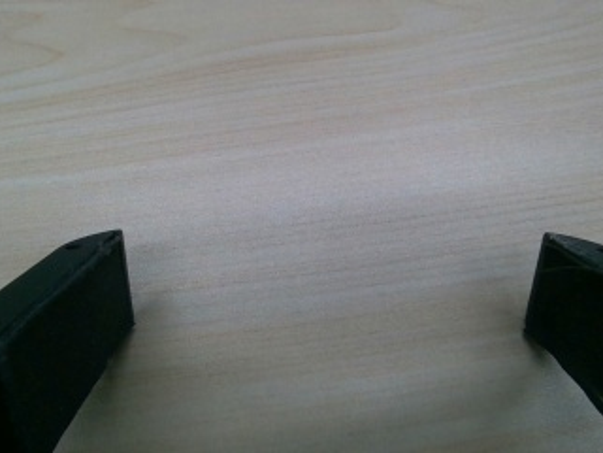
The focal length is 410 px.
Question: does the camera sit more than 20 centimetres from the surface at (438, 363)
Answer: Nope

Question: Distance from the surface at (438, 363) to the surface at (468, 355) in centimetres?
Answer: Approximately 0.7 centimetres

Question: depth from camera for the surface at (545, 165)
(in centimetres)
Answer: Approximately 11.5 centimetres

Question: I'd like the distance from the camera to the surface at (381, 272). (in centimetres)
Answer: Approximately 10.5 centimetres

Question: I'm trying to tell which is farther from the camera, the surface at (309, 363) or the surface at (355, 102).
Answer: The surface at (355, 102)

